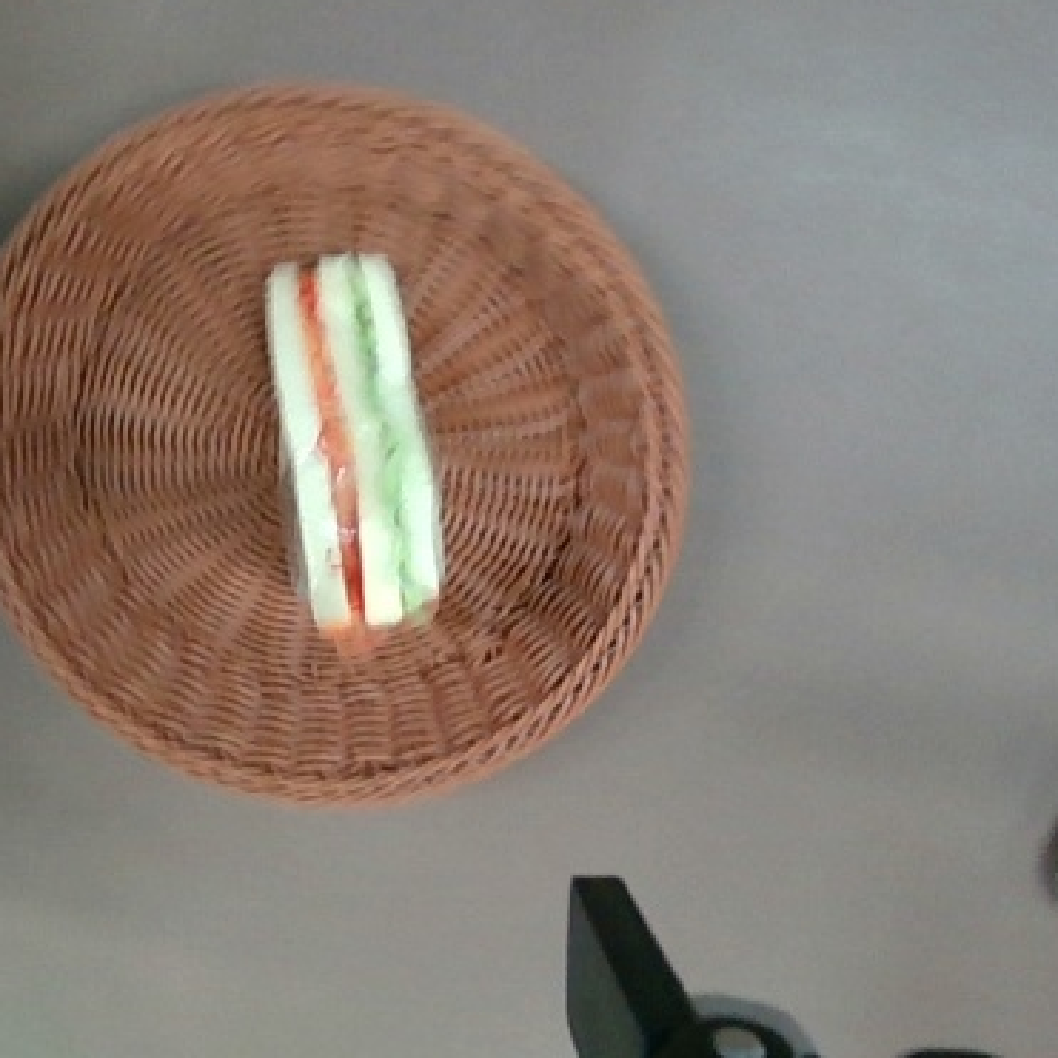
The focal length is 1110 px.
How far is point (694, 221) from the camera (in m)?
0.45
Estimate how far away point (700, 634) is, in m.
0.50
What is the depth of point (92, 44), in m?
0.45
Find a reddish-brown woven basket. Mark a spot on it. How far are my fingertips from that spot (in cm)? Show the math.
Where the fingertips would meet: at (313, 879), depth ≈ 16.3 cm
Reddish-brown woven basket: at (121, 597), depth ≈ 49.8 cm
Ahead = object depth - fingertip depth = 49.8 - 16.3 = 33.5 cm
Right of the fingertips ≈ -11.1 cm
Down from the fingertips ≈ -2.0 cm
Total distance = √(ahead² + right² + down²) = √(33.5² + (-11.1)² + (-2.0)²) = 35.3 cm
